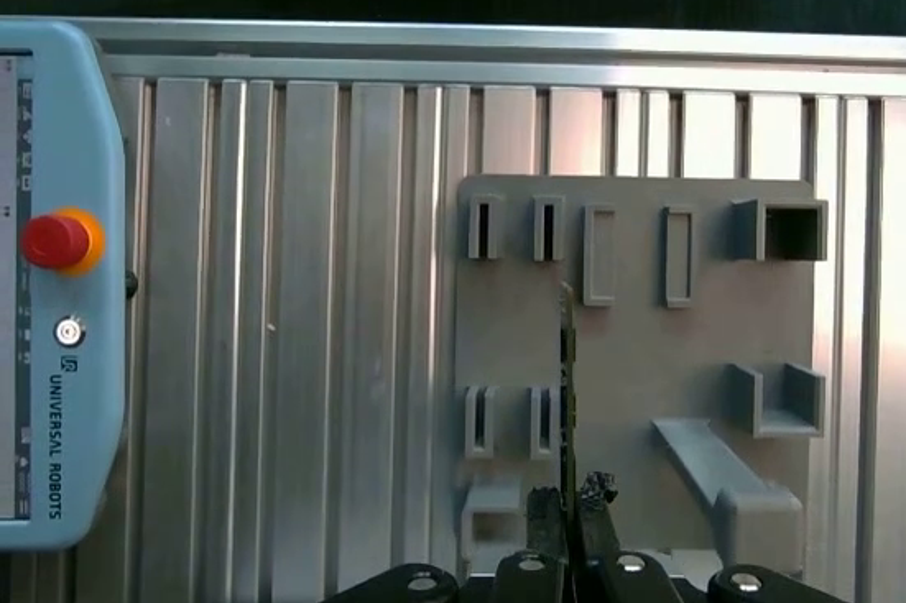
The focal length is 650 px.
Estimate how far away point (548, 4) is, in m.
1.173
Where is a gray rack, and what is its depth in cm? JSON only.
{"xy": [691, 334], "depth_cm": 37.9}
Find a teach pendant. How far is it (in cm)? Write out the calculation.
Pixel: (51, 385)
Edges: (64, 23), (64, 547)
Size in pixels = 547 - 23 = 524 px
Actual size ≈ 28.9 cm
Distance from the camera = focal length * actual size / size in pixels = 650 * 28.9 / 524 = 35.8 cm
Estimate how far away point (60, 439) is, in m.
0.355
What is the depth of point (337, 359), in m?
0.388
